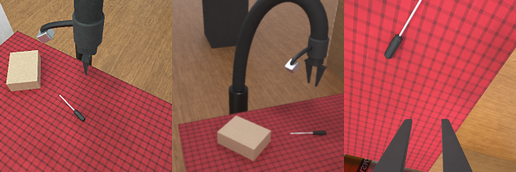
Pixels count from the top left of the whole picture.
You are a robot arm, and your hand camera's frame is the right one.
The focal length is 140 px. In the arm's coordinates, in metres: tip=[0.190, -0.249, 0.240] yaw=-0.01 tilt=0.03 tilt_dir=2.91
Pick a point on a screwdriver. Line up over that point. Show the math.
Screwdriver: pixel (398, 38)
Spot straight below the gripper: (434, 53)
Error right in the picture ≈ -0.064 m
Error up in the picture ≈ 0.032 m
Picture right, in the arm's axes = (cos(yaw), sin(yaw)) = (cos(-0.01), sin(-0.01)) = (1.000, -0.010)
Picture up, in the arm's axes = (-sin(yaw), cos(yaw)) = (0.010, 1.000)
Move = error right * picture right + error up * picture up = -0.064 * (1.000, -0.010) + 0.032 * (0.010, 1.000) = (-0.064, 0.033) m
Target = tip + move = (0.190, -0.249) + (-0.064, 0.033) = (0.126, -0.216) m
Length of the move = sqrt((-0.064)^2 + 0.033^2) = 0.072 m
Lined up before the move (within 0.02 m)? 0.072 >= 0.02, so no
